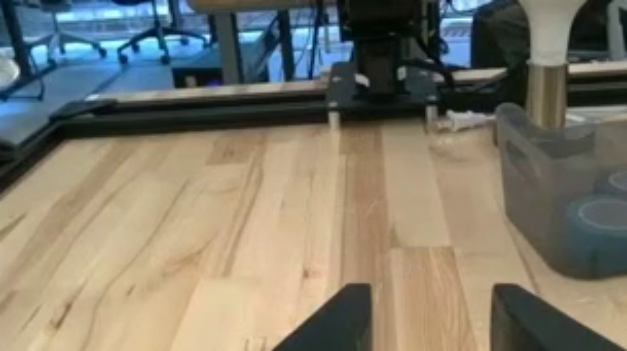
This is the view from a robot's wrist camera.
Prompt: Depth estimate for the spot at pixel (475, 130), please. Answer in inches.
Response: Close to 27.0 in.

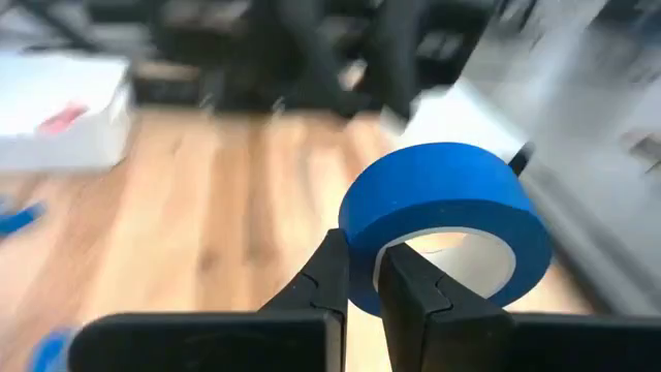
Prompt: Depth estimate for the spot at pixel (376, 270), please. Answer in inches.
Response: Close to 3.7 in.

